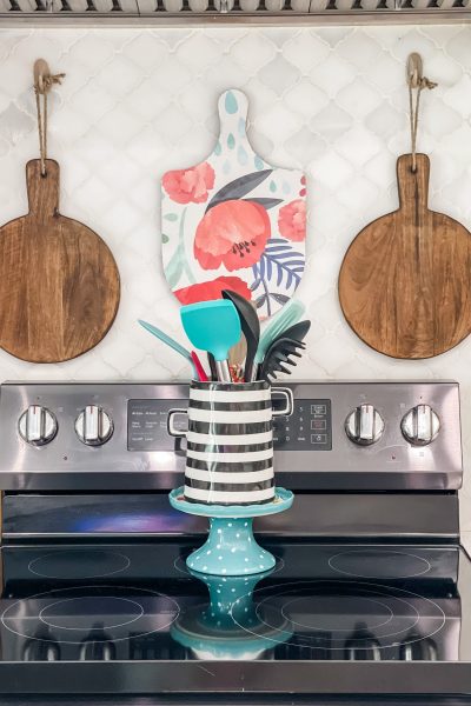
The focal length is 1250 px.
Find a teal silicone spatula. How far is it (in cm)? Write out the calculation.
Position in the image: (213, 331)
Edges: (201, 301), (231, 380)
Apparent size = √((231 − 201)² + (380 − 301)²) = 85 px
True size ≈ 13.0 cm
Distance from the camera = focal length × true size ÷ apparent size = 1250 × 13.0 ÷ 85 = 191.2 cm
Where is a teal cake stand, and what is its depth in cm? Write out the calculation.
Position in the image: (231, 535)
Edges: (190, 554), (291, 505)
Apparent size = √((291 − 190)² + (554 − 505)²) = 112 px
True size ≈ 17.4 cm
Distance from the camera = focal length × true size ÷ apparent size = 1250 × 17.4 ÷ 112 = 194.2 cm
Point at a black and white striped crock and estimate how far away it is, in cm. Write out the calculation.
Position in the image: (230, 444)
Edges: (229, 504), (231, 384)
Apparent size = √((231 − 229)² + (504 − 384)²) = 120 px
True size ≈ 18.4 cm
Distance from the camera = focal length × true size ÷ apparent size = 1250 × 18.4 ÷ 120 = 191.7 cm
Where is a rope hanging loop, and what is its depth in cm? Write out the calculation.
Position in the image: (415, 97)
Edges: (413, 171), (417, 53)
Apparent size = √((417 − 413)² + (171 − 53)²) = 118 px
True size ≈ 22.1 cm
Distance from the camera = focal length × true size ÷ apparent size = 1250 × 22.1 ÷ 118 = 234.1 cm
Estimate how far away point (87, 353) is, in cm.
237.1
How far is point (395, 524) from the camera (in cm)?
213.5
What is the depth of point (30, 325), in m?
2.35
